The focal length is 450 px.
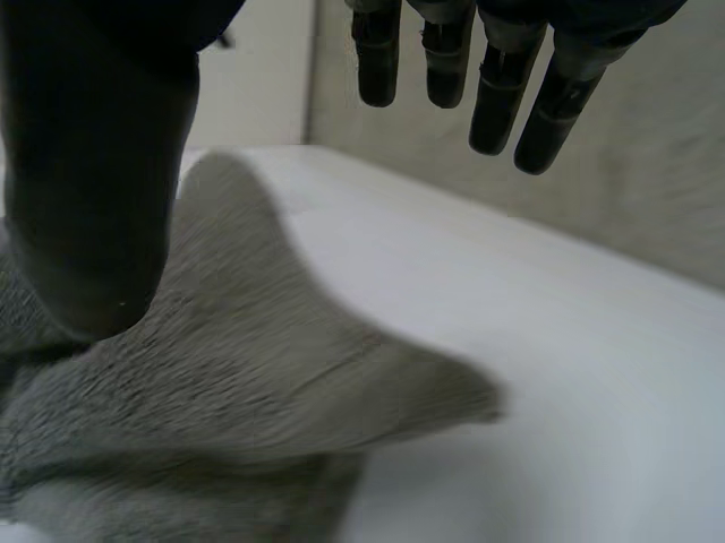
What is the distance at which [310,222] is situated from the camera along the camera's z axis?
1.901ft

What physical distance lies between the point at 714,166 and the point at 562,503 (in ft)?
1.48

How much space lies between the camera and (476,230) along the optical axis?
23.86 inches

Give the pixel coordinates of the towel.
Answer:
(225, 385)

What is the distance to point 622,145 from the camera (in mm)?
556

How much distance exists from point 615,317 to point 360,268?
261mm

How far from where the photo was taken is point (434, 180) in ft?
2.50

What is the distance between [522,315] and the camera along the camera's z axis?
427 millimetres

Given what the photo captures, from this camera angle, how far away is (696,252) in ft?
1.73

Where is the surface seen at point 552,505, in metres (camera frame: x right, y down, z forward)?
(0.110, 0.135, 0.251)

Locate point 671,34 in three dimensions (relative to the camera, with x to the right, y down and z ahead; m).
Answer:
(0.351, -0.263, 0.497)

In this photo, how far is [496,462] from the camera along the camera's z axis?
0.27 meters

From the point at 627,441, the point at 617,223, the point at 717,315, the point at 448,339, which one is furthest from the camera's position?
the point at 617,223

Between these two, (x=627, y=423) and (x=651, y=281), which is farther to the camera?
(x=651, y=281)

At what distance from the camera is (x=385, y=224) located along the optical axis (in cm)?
58.9

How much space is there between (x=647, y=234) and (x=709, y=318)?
5.27 inches

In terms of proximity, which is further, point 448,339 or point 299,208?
point 299,208

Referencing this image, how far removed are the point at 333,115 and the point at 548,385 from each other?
707mm
